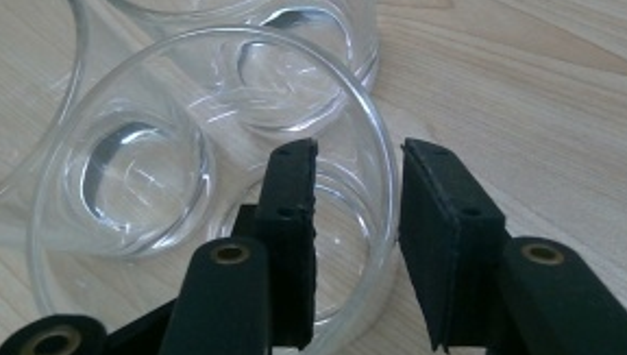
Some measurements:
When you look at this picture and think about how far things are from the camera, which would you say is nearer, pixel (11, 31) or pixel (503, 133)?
pixel (11, 31)
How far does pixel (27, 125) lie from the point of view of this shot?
15.8 centimetres
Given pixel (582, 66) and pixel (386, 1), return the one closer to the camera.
pixel (582, 66)
